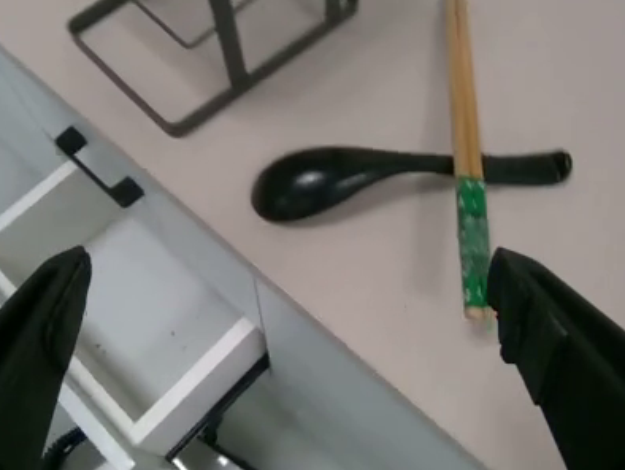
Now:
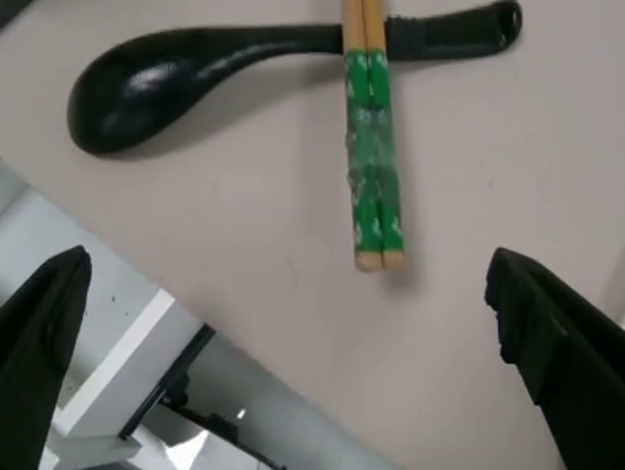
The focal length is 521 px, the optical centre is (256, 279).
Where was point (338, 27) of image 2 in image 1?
[450, 158]
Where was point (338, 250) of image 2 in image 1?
[445, 304]
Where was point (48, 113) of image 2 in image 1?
[235, 187]
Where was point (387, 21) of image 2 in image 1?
[483, 156]
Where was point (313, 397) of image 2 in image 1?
[418, 404]
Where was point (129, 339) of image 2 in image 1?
[202, 367]
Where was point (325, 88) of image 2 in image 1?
[434, 196]
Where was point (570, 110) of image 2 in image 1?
[602, 229]
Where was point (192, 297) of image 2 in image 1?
[335, 326]
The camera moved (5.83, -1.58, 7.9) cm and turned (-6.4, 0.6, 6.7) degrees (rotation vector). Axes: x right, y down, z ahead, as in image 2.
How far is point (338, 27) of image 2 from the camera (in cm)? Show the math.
In image 1: (450, 158)
Lens distortion: small
Corrected for the turn = (450, 158) rotated by (6.4, -0.6, -6.7) degrees = (431, 73)
Parallax in x = 431 - 338 = 93 px
Pixels from centre = 431 - 256 = 175 px
Depth = (focal length * move right - pixels from centre * move ahead) / parallax = (521 * 5.83 - 175 * 7.9) / 93 = (3037.43 - 1382.5) / 93 = 1654.93 / 93 = 17.8 cm
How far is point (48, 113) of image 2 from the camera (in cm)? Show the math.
In image 1: (235, 187)
Lens distortion: small
Corrected for the turn = (235, 187) rotated by (6.4, -0.6, -6.7) degrees = (215, 129)
Parallax in x = 215 - 48 = 167 px
Pixels from centre = 215 - 256 = -41 px
Depth = (focal length * move right - pixels from centre * move ahead) / parallax = (521 * 5.83 - (-41) * 7.9) / 167 = (3037.43 - (-323.9)) / 167 = 3361.33 / 167 = 20.1 cm
